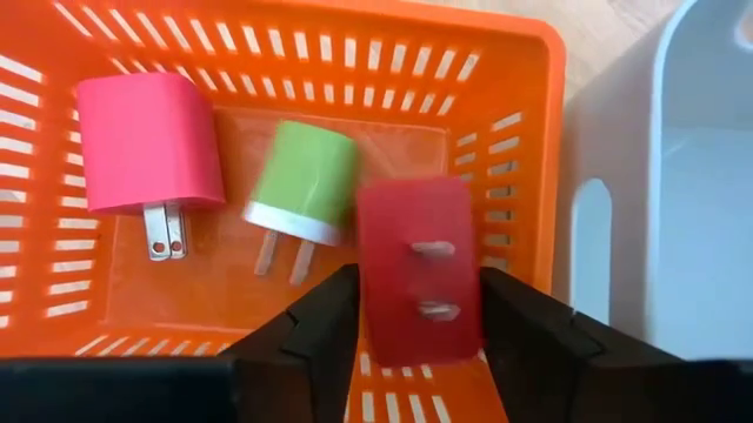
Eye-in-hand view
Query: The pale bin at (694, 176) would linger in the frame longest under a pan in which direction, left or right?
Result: right
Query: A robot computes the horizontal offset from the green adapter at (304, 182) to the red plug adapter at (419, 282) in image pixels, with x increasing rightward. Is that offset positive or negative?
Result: positive
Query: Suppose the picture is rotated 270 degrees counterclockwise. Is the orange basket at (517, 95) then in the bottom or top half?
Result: bottom
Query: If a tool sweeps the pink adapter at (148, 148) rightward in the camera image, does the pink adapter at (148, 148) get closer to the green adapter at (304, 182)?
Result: yes
